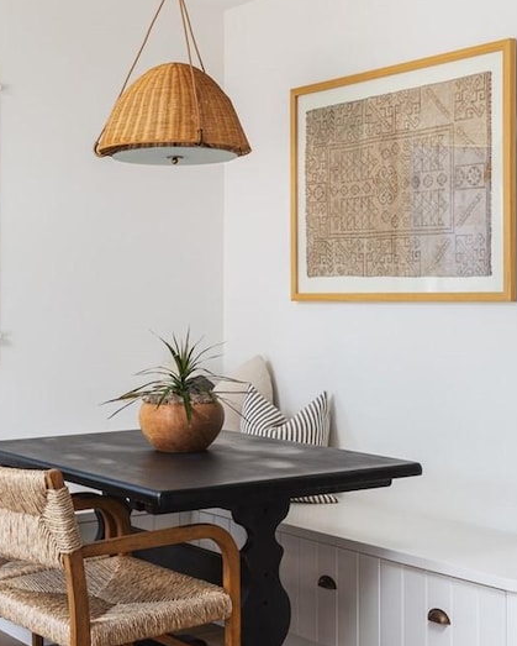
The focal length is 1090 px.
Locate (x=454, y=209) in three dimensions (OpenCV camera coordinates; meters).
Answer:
(0.67, -0.39, 3.73)

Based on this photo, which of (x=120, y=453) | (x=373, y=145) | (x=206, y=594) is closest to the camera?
(x=206, y=594)

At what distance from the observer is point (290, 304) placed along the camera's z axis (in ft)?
14.8

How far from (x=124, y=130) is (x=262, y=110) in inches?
65.1

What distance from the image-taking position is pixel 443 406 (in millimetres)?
3806

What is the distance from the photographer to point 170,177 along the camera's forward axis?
4711 millimetres

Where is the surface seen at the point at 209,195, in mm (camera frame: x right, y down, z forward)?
(-219, -563, 4841)

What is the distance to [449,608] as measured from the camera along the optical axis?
10.2 feet

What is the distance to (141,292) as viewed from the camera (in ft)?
15.1

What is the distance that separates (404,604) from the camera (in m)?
3.24

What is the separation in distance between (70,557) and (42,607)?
0.86 feet

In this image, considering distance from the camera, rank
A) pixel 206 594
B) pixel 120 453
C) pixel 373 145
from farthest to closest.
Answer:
pixel 373 145, pixel 120 453, pixel 206 594

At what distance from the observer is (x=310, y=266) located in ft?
14.4

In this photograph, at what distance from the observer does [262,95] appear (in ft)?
15.3

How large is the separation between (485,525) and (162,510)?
146 centimetres

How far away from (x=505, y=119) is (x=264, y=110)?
4.53 ft

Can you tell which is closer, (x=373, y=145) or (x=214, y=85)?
(x=214, y=85)

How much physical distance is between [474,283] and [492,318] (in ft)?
0.44

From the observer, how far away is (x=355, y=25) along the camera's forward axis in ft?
13.7

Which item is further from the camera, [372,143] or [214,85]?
[372,143]

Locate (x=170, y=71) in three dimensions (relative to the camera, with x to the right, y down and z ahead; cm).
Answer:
(-25, -72, 313)

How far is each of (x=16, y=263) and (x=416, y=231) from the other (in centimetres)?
155

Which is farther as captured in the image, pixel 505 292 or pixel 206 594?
pixel 505 292
